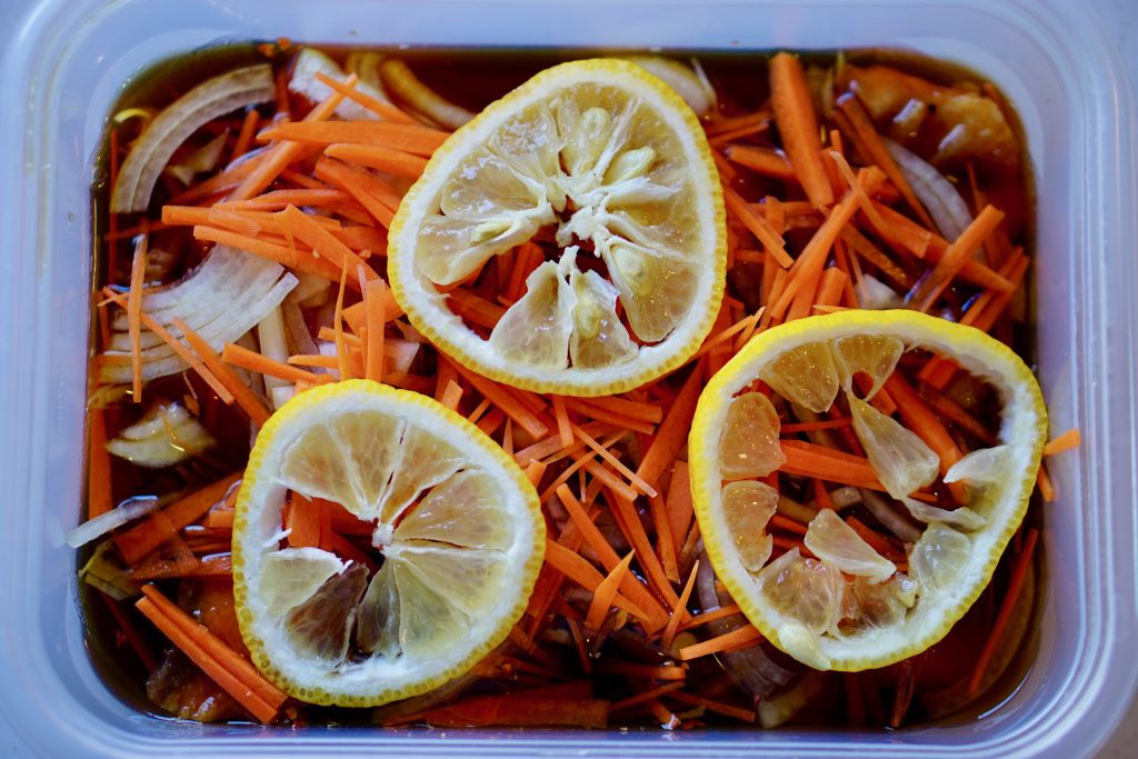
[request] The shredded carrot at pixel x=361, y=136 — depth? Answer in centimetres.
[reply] 24.1
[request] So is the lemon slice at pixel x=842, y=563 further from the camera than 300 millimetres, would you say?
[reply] No.
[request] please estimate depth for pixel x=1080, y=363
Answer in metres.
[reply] 0.236
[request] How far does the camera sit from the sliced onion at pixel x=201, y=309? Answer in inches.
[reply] 9.4
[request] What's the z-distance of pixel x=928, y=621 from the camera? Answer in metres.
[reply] 0.226
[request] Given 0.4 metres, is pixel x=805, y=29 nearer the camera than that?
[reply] Yes.
